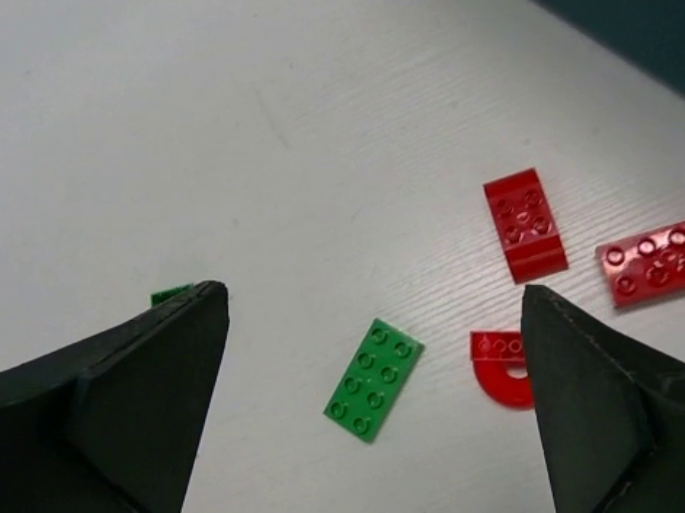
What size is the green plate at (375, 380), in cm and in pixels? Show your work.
True span ≈ 6.3 cm
Edge pixels: (347, 429), (400, 332)
Apparent span = √((400 - 347)² + (429 - 332)²) = 111 px
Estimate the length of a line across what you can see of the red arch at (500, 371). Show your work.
True span ≈ 4.0 cm
Edge pixels: (493, 332), (507, 406)
Apparent span = √((507 - 493)² + (406 - 332)²) = 75 px
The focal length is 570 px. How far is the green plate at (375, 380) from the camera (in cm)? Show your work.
Distance from the camera = focal length × true span / apparent span = 570 × 6.3 / 111 = 32.4 cm
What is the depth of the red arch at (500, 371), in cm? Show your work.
Distance from the camera = focal length × true span / apparent span = 570 × 4.0 / 75 = 30.4 cm
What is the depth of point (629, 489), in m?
0.08
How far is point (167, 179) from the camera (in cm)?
42.0
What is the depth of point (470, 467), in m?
0.31
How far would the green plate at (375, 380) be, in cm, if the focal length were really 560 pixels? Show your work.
Distance from the camera = focal length × true span / apparent span = 560 × 6.3 / 111 = 31.8 cm
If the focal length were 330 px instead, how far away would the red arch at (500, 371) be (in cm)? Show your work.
Distance from the camera = focal length × true span / apparent span = 330 × 4.0 / 75 = 17.6 cm
